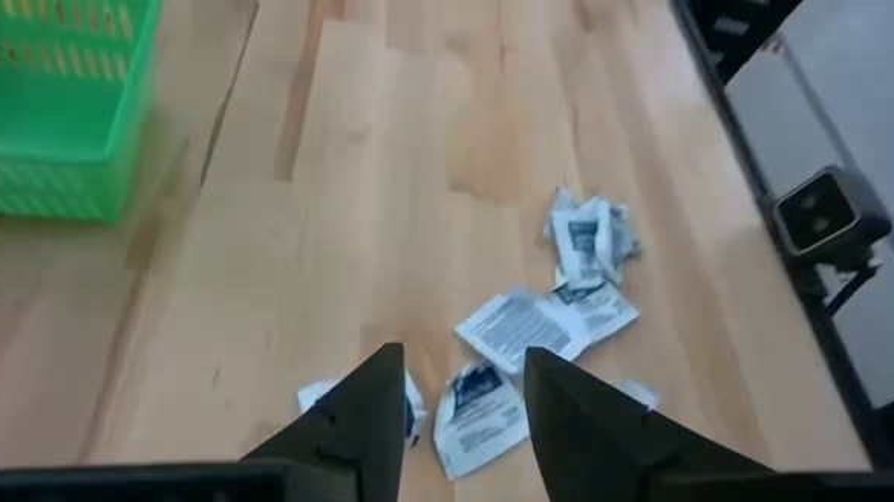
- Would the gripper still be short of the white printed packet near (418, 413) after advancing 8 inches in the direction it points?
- no
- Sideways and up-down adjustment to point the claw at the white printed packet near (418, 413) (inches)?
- The horizontal and vertical correction to target the white printed packet near (418, 413) is 0.5 inches to the left and 2.9 inches down.
